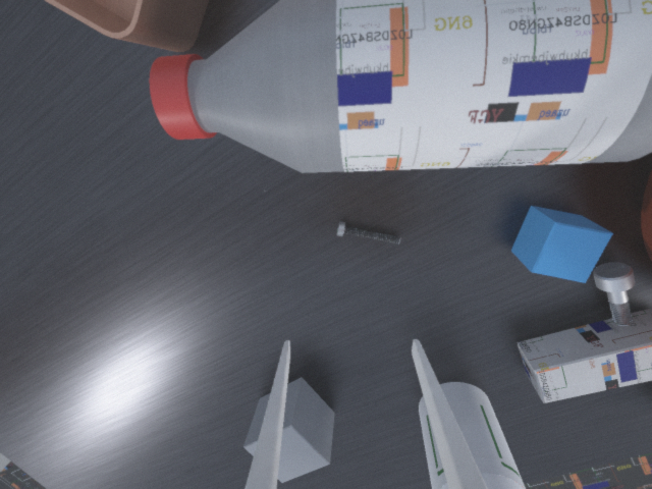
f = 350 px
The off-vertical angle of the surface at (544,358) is 0°.
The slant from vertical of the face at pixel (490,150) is 45°.
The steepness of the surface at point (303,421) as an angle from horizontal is 90°.
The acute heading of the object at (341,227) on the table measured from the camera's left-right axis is 10°.
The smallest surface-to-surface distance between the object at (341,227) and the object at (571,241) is 2 inches.
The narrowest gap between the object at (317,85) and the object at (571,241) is 1 inch.
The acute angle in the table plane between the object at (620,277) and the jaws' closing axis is 65°.
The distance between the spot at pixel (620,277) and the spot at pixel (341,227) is 5 inches.
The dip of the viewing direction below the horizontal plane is 66°.
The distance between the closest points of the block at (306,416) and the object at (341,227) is 4 inches.
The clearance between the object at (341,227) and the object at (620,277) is 4 inches.
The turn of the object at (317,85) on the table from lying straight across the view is 3°.
